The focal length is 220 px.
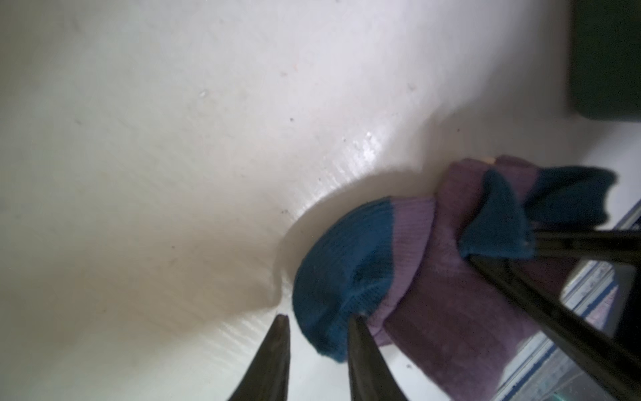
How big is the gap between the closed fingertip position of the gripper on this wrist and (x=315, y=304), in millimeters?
9

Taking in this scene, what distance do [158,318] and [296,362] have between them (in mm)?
71

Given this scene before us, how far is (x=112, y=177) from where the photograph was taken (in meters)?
0.070

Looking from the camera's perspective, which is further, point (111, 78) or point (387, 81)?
point (387, 81)

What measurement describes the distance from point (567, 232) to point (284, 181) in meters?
0.124

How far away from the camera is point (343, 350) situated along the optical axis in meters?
0.103

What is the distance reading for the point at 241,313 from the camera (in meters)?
0.101

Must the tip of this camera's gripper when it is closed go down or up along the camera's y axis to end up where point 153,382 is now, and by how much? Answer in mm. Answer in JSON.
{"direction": "down", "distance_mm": 23}

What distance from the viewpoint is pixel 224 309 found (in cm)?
9.8

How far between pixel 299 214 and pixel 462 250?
0.077 m

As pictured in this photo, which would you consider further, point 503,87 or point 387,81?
point 503,87

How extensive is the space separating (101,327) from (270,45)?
4.47 inches

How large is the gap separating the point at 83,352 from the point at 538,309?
0.179 meters

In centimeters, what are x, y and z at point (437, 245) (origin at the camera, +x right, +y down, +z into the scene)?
(5.8, 2.1, 11.0)

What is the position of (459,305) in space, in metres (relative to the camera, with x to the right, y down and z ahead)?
(0.063, 0.044, 0.100)

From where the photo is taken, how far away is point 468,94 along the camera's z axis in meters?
0.100

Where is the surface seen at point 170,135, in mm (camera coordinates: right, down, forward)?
(-47, -19, 71)

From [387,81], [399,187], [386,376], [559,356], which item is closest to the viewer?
[386,376]

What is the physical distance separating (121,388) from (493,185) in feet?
0.583

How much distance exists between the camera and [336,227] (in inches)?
3.84

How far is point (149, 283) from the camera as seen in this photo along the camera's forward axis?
8.5cm

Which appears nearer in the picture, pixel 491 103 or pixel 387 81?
pixel 387 81

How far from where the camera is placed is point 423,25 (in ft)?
0.273

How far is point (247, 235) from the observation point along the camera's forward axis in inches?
3.58

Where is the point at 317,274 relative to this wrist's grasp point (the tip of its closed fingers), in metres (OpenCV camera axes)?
(0.000, -0.020, 0.003)

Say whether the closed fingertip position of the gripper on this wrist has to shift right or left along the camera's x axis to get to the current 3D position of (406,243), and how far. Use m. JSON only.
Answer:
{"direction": "right", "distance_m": 0.042}

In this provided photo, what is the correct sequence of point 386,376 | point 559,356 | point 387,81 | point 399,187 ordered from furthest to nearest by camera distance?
point 559,356 → point 399,187 → point 387,81 → point 386,376
